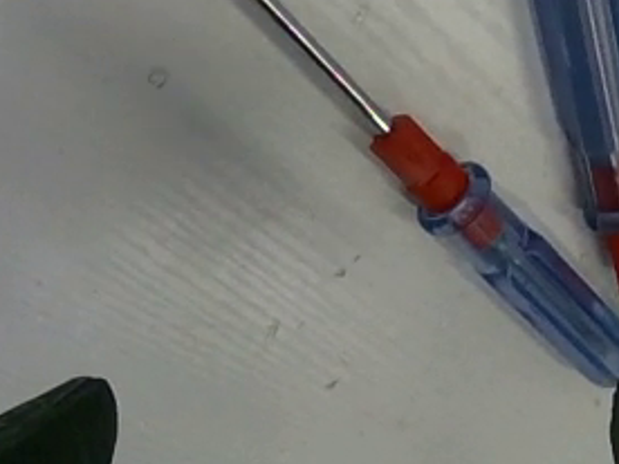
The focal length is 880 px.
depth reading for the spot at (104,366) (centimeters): 21.4
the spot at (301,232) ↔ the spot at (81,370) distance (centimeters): 6.2
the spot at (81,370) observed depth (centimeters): 21.3
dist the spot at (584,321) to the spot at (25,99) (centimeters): 14.5
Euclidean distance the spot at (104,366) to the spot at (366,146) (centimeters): 8.2
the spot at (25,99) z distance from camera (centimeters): 19.0
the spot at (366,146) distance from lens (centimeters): 20.9
